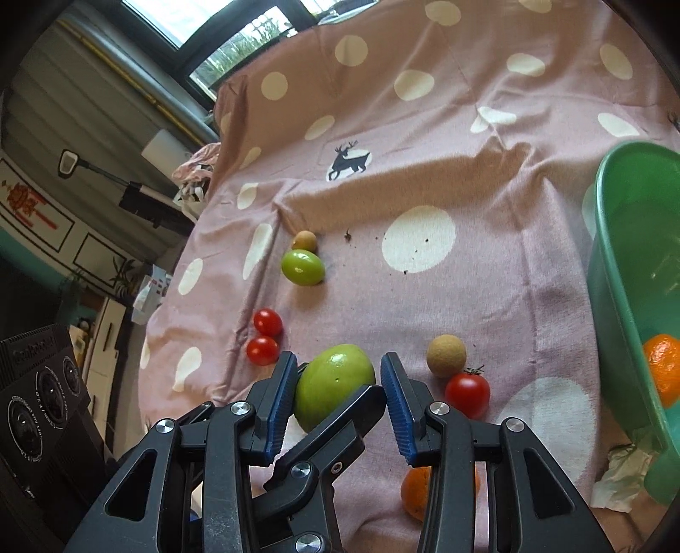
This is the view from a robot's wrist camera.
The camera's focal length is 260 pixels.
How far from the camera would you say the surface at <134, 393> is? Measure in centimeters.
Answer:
~128.8 cm
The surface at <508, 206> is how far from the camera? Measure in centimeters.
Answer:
~16.7 cm
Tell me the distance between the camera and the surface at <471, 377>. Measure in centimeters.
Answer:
~12.9 cm
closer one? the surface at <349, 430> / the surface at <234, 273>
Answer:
the surface at <349, 430>
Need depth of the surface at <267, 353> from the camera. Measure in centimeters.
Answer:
~22.3 cm
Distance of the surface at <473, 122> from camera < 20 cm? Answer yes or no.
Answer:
no
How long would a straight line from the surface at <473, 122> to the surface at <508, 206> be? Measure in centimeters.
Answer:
~15.7 cm
